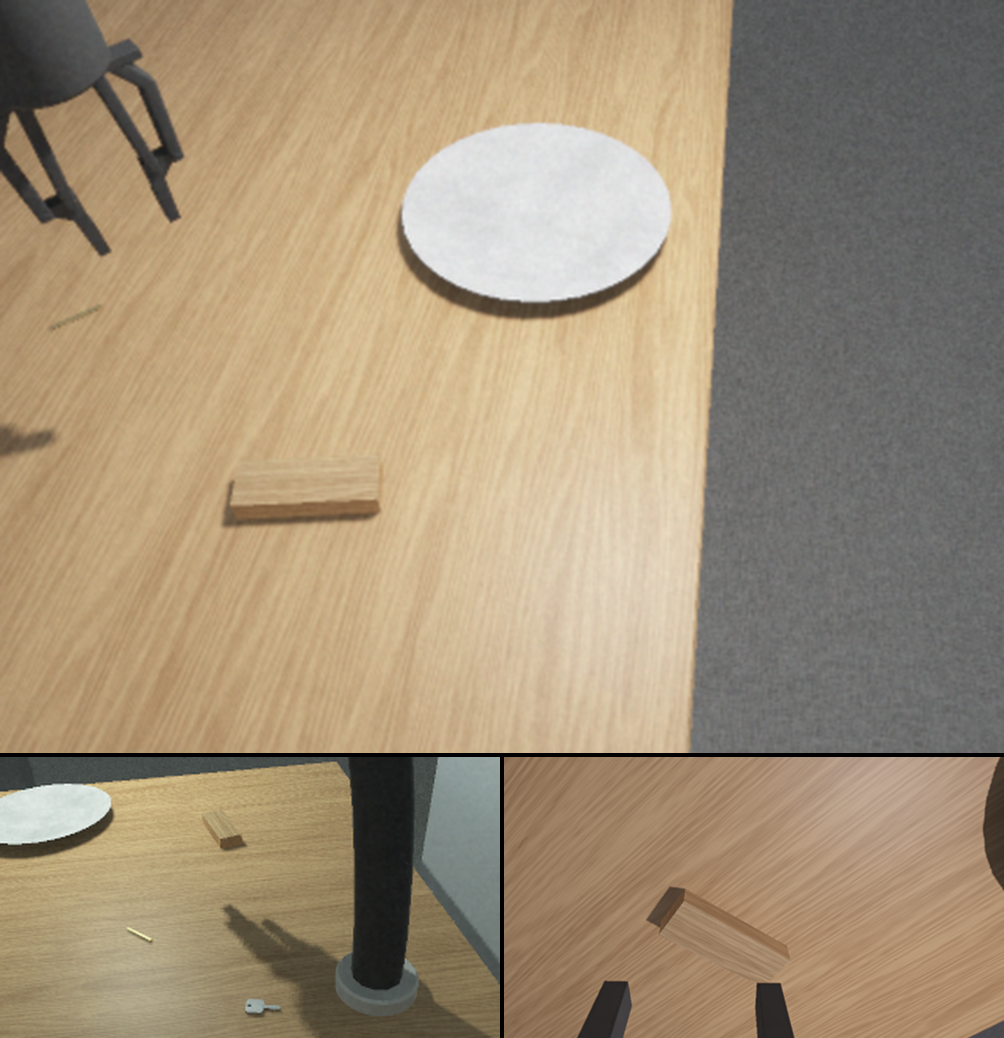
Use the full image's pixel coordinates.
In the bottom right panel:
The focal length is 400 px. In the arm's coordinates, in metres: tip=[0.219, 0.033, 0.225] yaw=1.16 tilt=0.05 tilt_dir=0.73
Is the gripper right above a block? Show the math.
Block: at (723, 938)
Going straight down, the gripper lands at: (702, 801)
Gap right in the picture ≈ 0.015 m
Gap up in the picture ≈ -0.104 m
Picture right, in the arm's axes = (cos(yaw), sin(yaw)) = (cos(1.16), sin(1.16)) = (0.399, 0.917)
Picture up, in the arm's axes = (-sin(yaw), cos(yaw)) = (-0.917, 0.399)
Move = gap right · picture right + gap up · picture up = 0.015 · (0.399, 0.917) + (-0.104) · (-0.917, 0.399) = (0.101, -0.028) m
New position = tip + move = (0.219, 0.033) + (0.101, -0.028) = (0.320, 0.005) m
Distance to move = √(0.101² + (-0.028)²) = 0.105 m
Lined up (within 0.02 m)? 0.105 ≥ 0.02, so no
